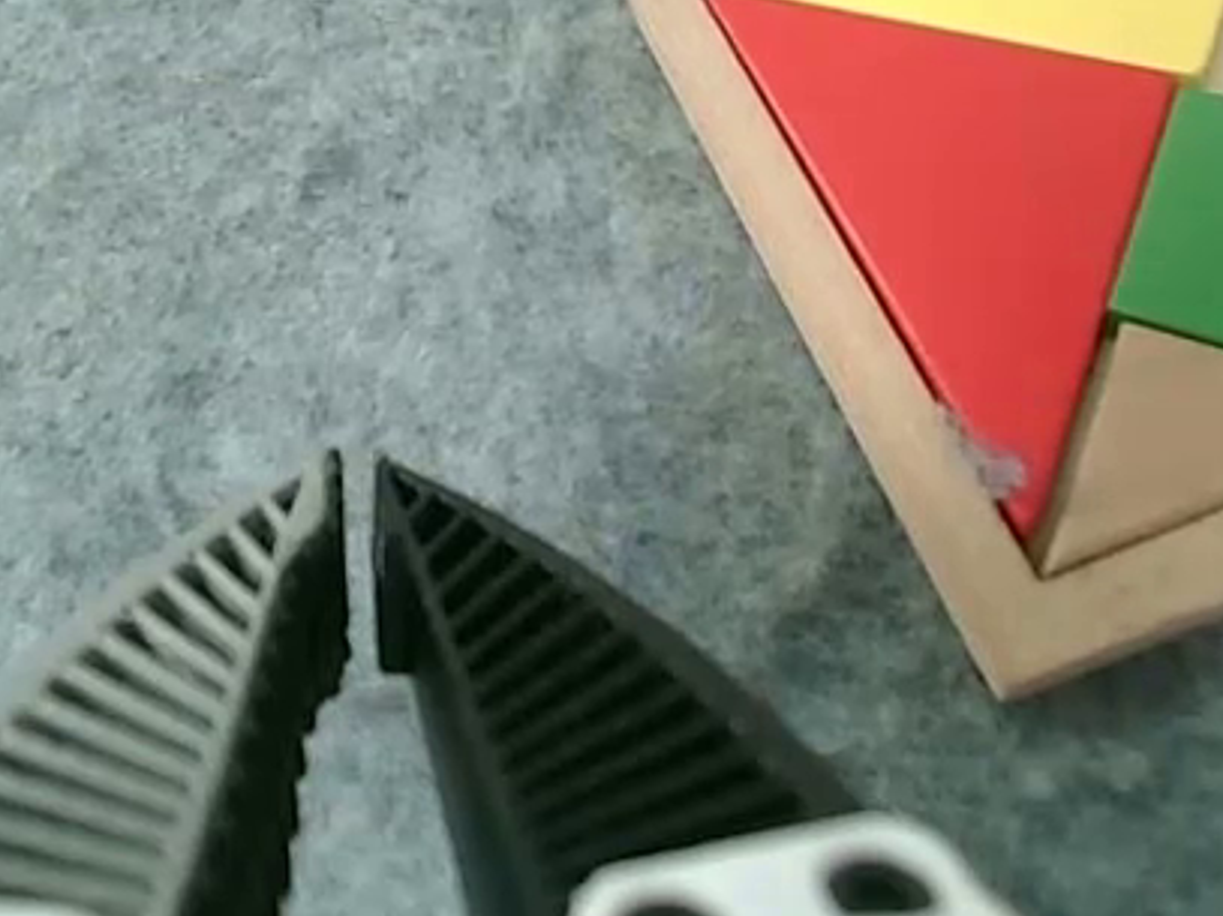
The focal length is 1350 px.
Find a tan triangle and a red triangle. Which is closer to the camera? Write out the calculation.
Tan triangle: at (1197, 424), depth: about 16.0 cm
Red triangle: at (978, 166), depth: about 18.3 cm
Compare the depths: 16.0 < 18.3
Closer to the camera: tan triangle
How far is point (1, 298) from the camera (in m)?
0.24
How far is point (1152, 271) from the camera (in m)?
0.17
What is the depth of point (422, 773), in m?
0.18
